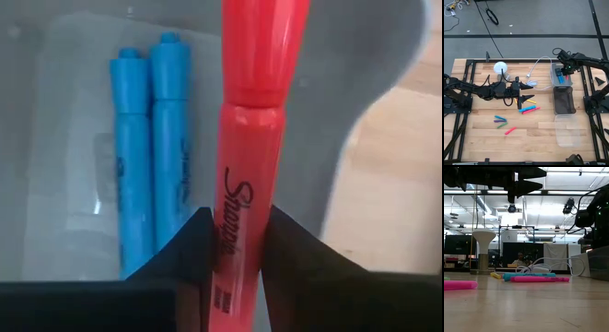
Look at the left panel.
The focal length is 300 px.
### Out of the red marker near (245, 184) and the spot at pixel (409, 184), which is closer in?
The red marker near (245, 184), I think.

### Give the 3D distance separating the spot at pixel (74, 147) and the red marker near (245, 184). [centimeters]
Roughly 10.5 centimeters in a straight line.

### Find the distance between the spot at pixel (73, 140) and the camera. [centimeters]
Maybe 14.5 centimeters.

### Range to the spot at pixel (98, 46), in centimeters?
13.9 centimeters, roughly.

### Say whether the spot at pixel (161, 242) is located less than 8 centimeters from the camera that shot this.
No.

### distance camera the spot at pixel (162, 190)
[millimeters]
The camera is 134 millimeters from the spot at pixel (162, 190).

